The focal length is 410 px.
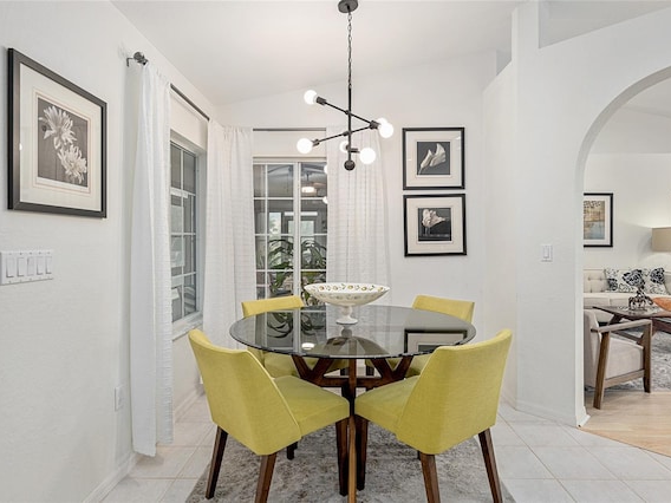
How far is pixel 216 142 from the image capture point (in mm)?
3666

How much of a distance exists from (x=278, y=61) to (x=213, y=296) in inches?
78.0

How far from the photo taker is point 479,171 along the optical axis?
3850 millimetres

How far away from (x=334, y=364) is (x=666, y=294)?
17.1 ft

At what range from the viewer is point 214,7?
2.40m

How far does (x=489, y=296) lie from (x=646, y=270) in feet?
11.6

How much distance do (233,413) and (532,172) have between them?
2.51 metres

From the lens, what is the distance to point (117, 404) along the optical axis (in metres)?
2.17

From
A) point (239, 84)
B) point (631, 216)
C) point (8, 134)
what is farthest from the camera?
point (631, 216)

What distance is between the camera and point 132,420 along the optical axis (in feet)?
7.46

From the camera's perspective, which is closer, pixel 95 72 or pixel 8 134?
pixel 8 134

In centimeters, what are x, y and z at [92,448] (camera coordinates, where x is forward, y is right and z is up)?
(197, -113, -92)

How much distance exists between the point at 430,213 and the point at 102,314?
2.82 metres

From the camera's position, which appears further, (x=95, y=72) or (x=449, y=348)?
(x=95, y=72)

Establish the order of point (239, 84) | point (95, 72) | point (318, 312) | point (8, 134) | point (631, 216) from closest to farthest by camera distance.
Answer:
1. point (8, 134)
2. point (95, 72)
3. point (318, 312)
4. point (239, 84)
5. point (631, 216)

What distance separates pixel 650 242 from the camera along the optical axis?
590cm

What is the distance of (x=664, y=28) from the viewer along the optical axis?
2314 millimetres

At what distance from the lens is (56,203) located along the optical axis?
68.0 inches

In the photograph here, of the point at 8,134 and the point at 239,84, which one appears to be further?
the point at 239,84

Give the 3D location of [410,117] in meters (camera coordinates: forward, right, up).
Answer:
(3.90, 0.71, 1.27)

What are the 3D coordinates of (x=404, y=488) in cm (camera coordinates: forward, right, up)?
(207, 35, -119)

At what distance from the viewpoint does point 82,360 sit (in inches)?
74.5

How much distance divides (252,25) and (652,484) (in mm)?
3455
